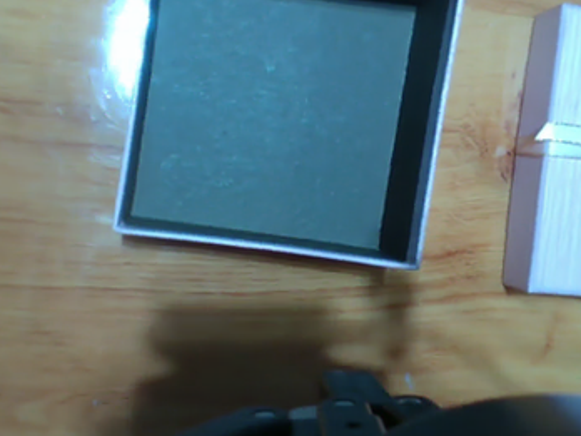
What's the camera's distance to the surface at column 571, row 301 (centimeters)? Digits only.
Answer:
45.2
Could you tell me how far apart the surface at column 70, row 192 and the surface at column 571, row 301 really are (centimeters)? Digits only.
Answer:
29.1
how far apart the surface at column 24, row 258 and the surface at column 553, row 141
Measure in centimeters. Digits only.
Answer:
29.0
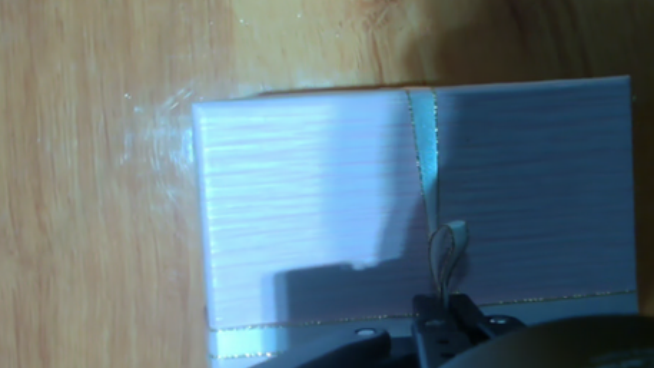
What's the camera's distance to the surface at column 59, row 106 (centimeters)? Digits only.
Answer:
31.3
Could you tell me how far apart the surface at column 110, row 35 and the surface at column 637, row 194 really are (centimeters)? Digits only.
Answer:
27.1
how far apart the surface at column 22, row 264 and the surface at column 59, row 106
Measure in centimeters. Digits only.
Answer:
7.9
